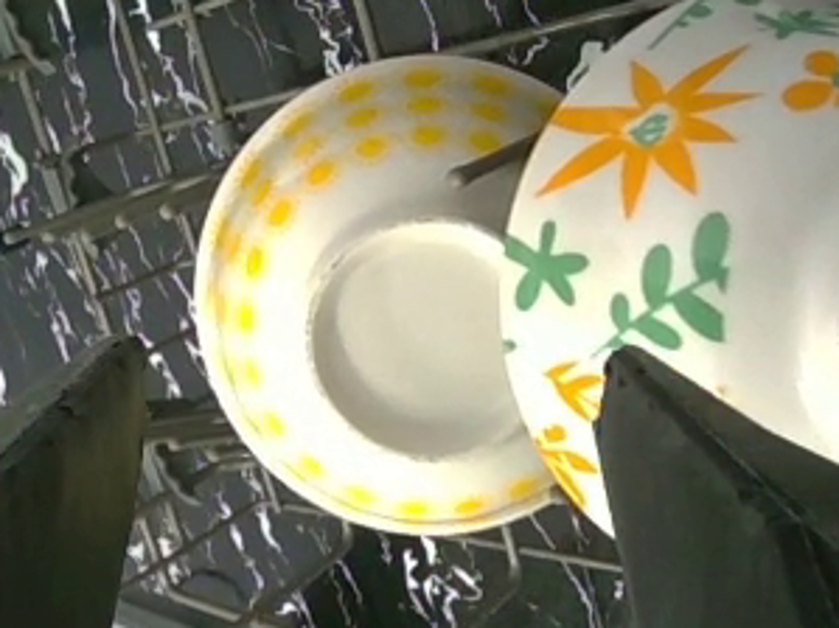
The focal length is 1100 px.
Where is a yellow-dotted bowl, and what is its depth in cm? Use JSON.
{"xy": [349, 335], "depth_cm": 23.7}
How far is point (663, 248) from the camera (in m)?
0.172
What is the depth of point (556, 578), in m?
0.432
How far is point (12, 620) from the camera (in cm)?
9.5
